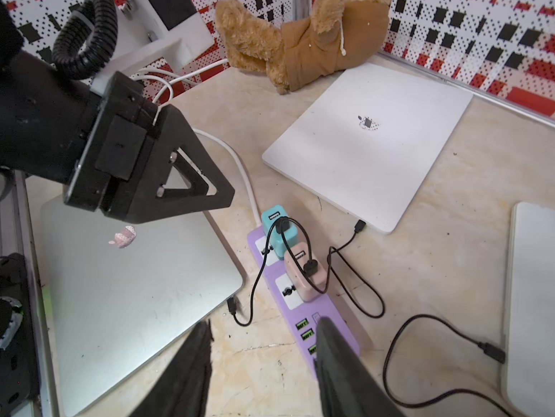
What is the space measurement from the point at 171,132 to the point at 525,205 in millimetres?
413

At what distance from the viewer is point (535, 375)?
0.230 meters

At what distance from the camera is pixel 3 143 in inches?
4.01

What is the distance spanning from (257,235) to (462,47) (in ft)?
1.607

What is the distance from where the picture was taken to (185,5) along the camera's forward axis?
0.496ft

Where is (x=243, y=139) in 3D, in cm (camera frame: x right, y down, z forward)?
(-6.2, -11.5, 42.7)

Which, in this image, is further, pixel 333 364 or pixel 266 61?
pixel 266 61

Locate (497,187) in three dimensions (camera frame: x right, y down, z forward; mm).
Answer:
(290, -26, 343)

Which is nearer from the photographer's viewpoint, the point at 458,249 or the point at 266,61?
the point at 458,249

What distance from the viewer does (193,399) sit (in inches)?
2.92

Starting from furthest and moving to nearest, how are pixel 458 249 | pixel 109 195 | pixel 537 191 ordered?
1. pixel 537 191
2. pixel 458 249
3. pixel 109 195

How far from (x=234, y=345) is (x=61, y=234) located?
0.304m

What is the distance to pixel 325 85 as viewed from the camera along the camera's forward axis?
49.2 centimetres

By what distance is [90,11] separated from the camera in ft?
0.391

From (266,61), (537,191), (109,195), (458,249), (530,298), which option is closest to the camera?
(109,195)

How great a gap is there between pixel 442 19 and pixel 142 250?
0.618 m

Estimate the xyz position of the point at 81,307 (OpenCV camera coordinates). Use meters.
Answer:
(-0.242, 0.113, 0.279)

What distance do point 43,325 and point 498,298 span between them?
52.3 cm

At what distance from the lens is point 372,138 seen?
385mm

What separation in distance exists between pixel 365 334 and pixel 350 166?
0.674ft

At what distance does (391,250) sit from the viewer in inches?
12.06

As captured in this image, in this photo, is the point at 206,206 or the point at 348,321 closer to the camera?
the point at 206,206

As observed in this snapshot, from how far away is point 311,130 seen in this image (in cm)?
40.6
